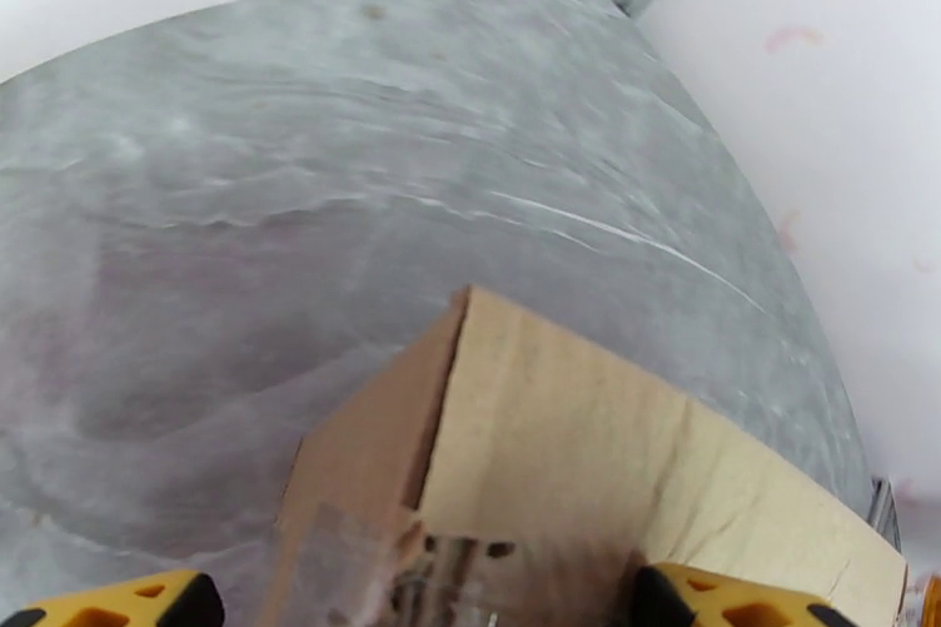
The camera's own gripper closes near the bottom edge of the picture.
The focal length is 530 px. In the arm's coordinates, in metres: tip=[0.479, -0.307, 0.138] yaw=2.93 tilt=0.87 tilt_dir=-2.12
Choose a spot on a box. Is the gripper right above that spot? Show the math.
Box: at (539, 451)
Where the gripper would land: (441, 600)
Gap right in the picture ≈ 0.009 m
Gap up in the picture ≈ 0.026 m
Picture right, in the arm's axes = (cos(yaw), sin(yaw)) = (cos(2.93), sin(2.93)) = (-0.978, 0.210)
Picture up, in the arm's axes = (-sin(yaw), cos(yaw)) = (-0.210, -0.978)
Move = gap right · picture right + gap up · picture up = 0.009 · (-0.978, 0.210) + 0.026 · (-0.210, -0.978) = (-0.014, -0.024) m
Target = tip + move = (0.479, -0.307) + (-0.014, -0.024) = (0.465, -0.331) m
Length of the move = √((-0.014)² + (-0.024)²) = 0.028 m
Lined up (within 0.02 m)? 0.028 ≥ 0.02, so no
